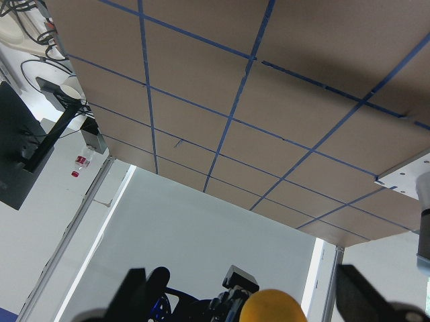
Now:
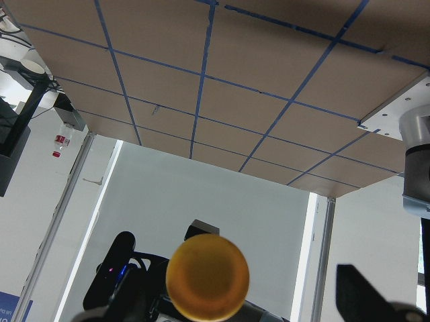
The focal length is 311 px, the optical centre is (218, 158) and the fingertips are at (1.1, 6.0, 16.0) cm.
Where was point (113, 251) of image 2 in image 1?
[150, 284]
